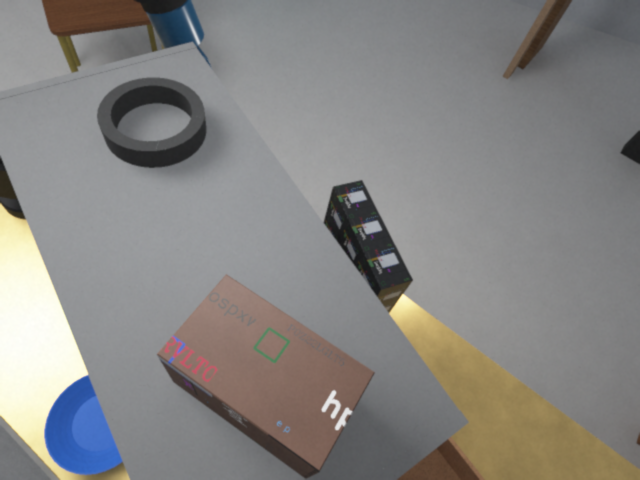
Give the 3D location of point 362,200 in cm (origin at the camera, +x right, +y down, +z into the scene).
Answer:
(6.9, -6.4, 72.4)

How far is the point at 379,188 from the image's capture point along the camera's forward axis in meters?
2.105

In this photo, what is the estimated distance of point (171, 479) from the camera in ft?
1.006

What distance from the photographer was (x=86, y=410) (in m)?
0.774

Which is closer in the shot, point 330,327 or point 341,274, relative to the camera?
point 330,327

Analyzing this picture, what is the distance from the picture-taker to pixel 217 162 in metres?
0.450

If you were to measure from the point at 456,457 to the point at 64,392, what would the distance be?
68.0 cm

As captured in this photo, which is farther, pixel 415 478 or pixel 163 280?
pixel 415 478

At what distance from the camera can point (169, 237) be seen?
1.313ft

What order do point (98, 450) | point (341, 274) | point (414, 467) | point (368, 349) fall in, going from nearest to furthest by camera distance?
point (368, 349) < point (341, 274) < point (98, 450) < point (414, 467)

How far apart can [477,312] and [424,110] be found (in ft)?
3.799

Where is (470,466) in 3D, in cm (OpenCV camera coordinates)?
(25.0, 37.6, 74.4)

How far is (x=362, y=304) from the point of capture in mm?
392

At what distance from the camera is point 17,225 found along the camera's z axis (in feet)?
3.070

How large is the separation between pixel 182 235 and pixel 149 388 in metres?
0.134

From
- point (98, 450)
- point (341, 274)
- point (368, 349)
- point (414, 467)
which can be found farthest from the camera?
point (414, 467)

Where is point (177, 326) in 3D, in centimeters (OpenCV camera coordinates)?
(-11.5, 7.0, 36.1)

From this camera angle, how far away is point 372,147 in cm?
223.3

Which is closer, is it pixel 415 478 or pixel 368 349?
pixel 368 349

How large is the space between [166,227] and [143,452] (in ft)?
0.607

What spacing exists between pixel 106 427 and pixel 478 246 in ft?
5.487

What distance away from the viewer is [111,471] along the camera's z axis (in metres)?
0.736

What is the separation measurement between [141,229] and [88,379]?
0.521 m
